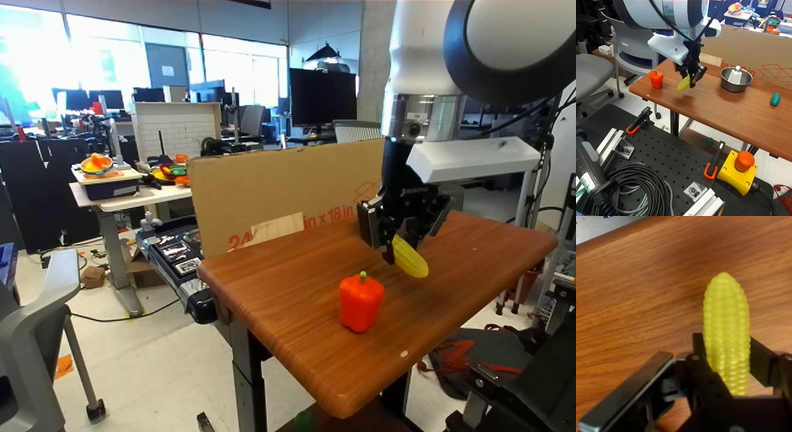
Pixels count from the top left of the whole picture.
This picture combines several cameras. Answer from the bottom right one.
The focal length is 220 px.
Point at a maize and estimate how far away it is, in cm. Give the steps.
Location: (725, 312)
Edge pixels: (703, 333), (749, 333)
Size in the image = 749 - 703 = 46 px
Actual size: about 3.0 cm
Depth = focal length * actual size / size in the image = 220 * 3.0 / 46 = 14.3 cm
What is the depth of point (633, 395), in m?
0.09
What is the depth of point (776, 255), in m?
0.17
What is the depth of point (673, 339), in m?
0.21
